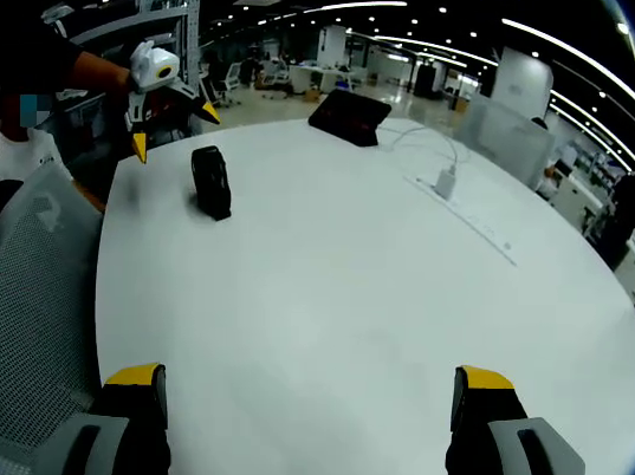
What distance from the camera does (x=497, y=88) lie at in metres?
2.79

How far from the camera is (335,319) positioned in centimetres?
23.9

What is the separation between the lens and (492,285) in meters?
0.29

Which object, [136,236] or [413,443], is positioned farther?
[136,236]

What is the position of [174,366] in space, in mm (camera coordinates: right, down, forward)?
(-131, 119, 181)

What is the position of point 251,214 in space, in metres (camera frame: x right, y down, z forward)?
(-0.095, -0.033, 0.350)

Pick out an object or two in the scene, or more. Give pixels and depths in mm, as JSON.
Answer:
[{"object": "tape measure", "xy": [209, 179], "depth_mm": 320}]

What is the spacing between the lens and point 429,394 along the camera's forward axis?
183mm

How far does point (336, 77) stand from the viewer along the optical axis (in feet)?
12.84

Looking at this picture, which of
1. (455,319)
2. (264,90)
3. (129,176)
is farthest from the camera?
(264,90)

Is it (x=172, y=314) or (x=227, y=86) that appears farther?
(x=227, y=86)

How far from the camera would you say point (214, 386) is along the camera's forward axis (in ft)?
0.57

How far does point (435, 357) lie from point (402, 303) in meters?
0.07

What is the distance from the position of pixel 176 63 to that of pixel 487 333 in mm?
579

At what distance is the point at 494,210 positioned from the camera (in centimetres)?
43.6

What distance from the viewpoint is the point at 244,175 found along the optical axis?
43.1cm

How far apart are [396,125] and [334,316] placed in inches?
30.28

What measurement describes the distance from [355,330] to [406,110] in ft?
12.33
